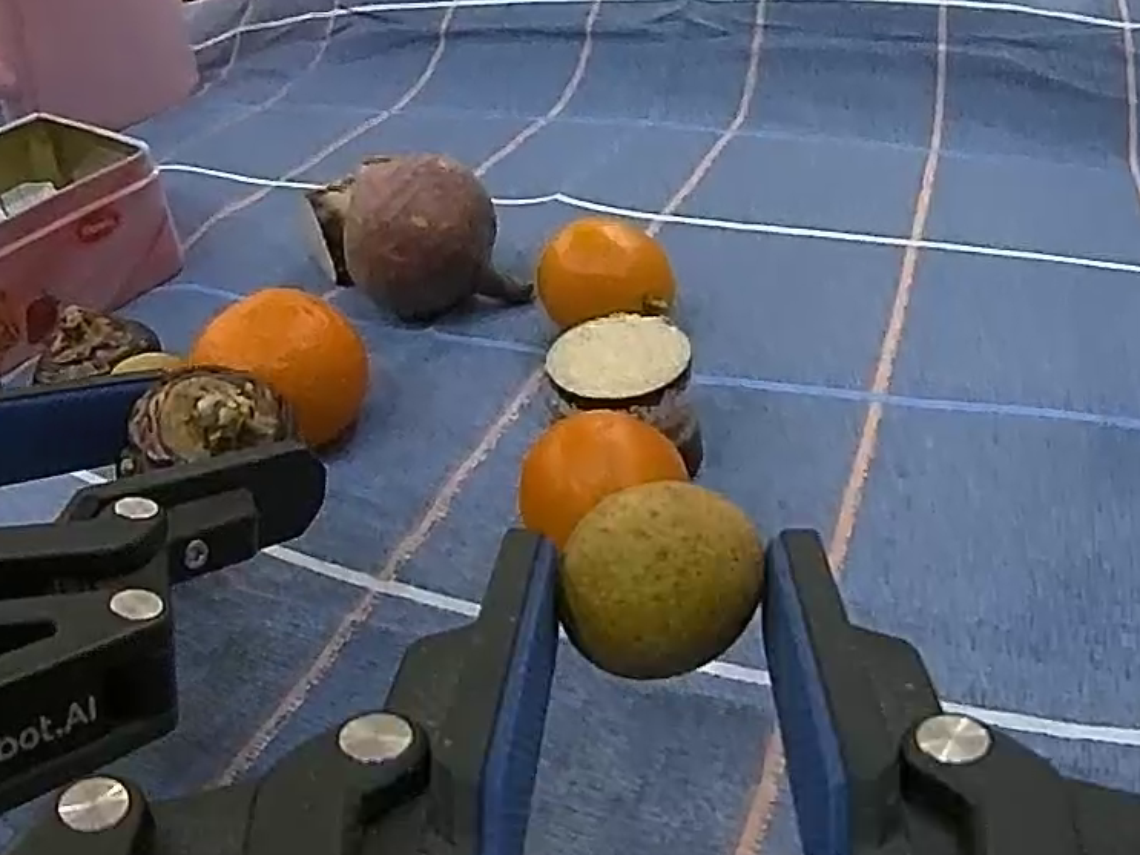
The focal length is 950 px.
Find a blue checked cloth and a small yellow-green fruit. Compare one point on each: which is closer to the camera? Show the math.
Blue checked cloth: at (1045, 306), depth ≈ 26.7 cm
Small yellow-green fruit: at (662, 562), depth ≈ 10.9 cm
Depths: 10.9 < 26.7
Answer: small yellow-green fruit
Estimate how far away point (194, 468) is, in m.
0.143
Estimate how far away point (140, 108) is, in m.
0.512
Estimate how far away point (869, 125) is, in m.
0.404
